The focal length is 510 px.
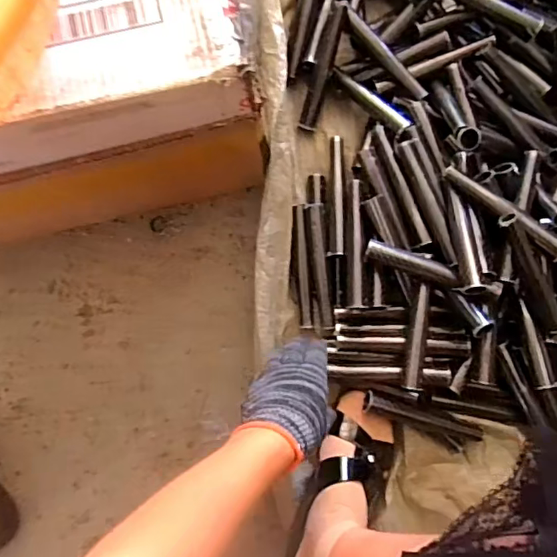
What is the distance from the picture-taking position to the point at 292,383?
48.4 cm

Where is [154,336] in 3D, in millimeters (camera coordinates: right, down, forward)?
(-154, 73, 648)

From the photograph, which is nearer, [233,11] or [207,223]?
[233,11]

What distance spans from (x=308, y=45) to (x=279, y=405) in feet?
1.431

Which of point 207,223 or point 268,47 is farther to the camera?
point 207,223

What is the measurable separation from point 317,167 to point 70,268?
0.337 m

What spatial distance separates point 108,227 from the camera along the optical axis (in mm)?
656

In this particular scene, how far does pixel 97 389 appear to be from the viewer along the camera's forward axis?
0.641 meters

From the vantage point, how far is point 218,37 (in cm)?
36.2

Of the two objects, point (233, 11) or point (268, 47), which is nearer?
point (233, 11)

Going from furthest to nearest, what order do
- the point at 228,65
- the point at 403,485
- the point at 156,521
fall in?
the point at 403,485, the point at 228,65, the point at 156,521

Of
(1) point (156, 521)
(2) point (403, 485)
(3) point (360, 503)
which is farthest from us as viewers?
(2) point (403, 485)

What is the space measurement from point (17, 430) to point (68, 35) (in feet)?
1.572

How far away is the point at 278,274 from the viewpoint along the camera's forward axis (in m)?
0.602

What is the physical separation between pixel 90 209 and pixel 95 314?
0.131 metres

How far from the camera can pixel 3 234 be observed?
61.3cm

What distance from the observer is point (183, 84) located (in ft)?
1.187

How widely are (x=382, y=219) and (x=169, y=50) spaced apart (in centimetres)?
30.7

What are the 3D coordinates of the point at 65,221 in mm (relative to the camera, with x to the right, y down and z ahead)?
(-260, -70, 634)

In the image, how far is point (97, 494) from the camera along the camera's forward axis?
63.1 cm

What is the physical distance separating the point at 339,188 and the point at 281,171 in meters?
0.075

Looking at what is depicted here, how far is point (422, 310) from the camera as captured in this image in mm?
567

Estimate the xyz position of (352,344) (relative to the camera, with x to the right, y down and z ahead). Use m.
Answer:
(0.084, 0.075, 0.584)
